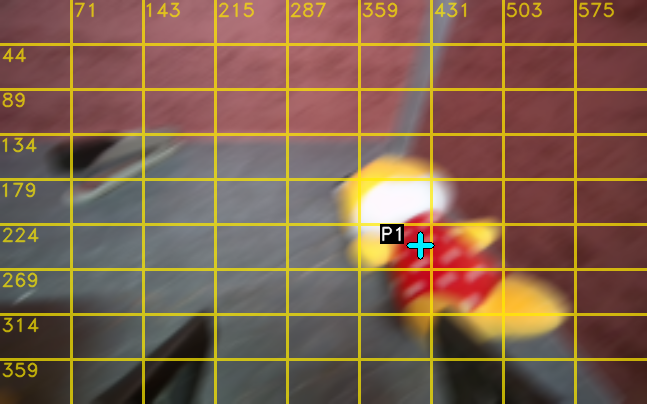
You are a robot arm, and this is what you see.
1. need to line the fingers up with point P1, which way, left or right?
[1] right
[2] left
1
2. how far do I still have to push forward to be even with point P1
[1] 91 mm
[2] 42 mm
1
